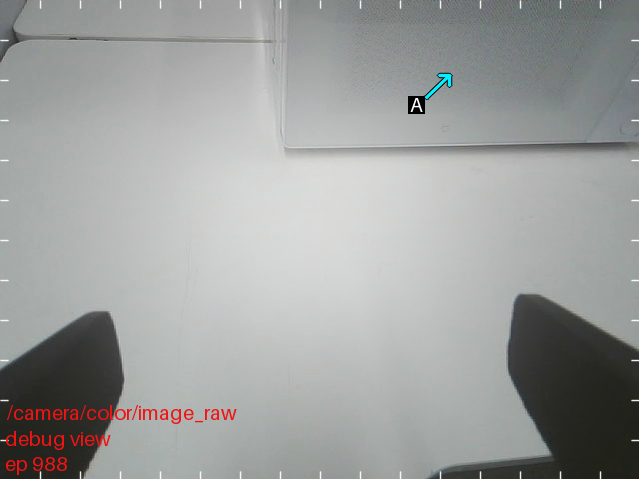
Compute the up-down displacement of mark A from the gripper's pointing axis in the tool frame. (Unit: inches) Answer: Up: 1.3 inches.
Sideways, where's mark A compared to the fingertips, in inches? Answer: Right: 5.2 inches.
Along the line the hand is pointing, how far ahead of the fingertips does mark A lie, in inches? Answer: 15.1 inches.
